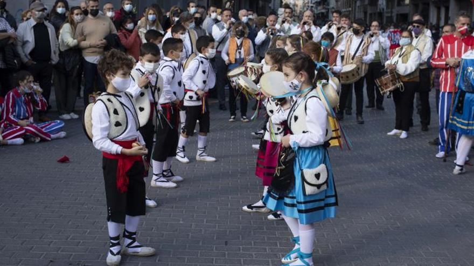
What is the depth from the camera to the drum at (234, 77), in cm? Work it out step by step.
Opposite edges: (244, 66), (230, 84)
True size across the line of sight ~ 32.4 cm
Size in pixels = sqrt((244 - 230)**2 + (84 - 66)**2) = 23 px
Focal length ~ 620 px
Depth = focal length * true size / size in pixels = 620 * 32.4 / 23 = 873.4 cm
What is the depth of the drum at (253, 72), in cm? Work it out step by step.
Opposite edges: (254, 62), (254, 82)
True size across the line of sight ~ 27.5 cm
Size in pixels = 82 - 62 = 20 px
Depth = focal length * true size / size in pixels = 620 * 27.5 / 20 = 852.5 cm
